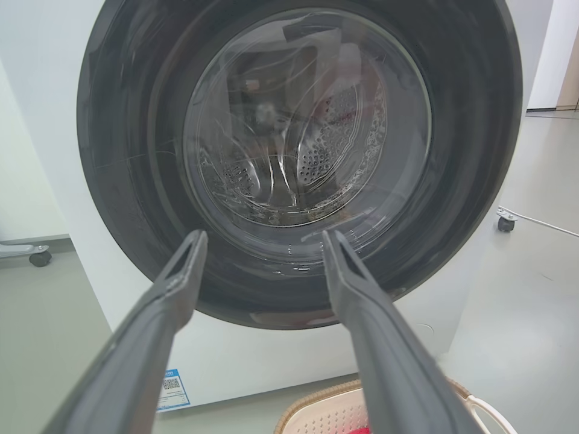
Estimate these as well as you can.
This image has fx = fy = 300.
I'm wondering how far the point at 529,254 is from the round door seen at 298,151. (Unit: millimeters)

They're about 977 mm apart.

am i right that the round door seen at 298,151 is further from camera than the point at 274,37
Reply YES or NO.

YES

How far does the point at 56,52 sit from the point at 308,178 (millimeters)?

I'd say 306 mm.

Nearer to camera: the point at 529,254, or the point at 236,142?

The point at 236,142, by the look of it.

the camera and the point at 308,178 more than 210 mm apart? Reply YES or NO.

YES

Which is closer to the camera if you compare the point at 325,345 and the point at 56,52?

The nearer one is the point at 56,52.

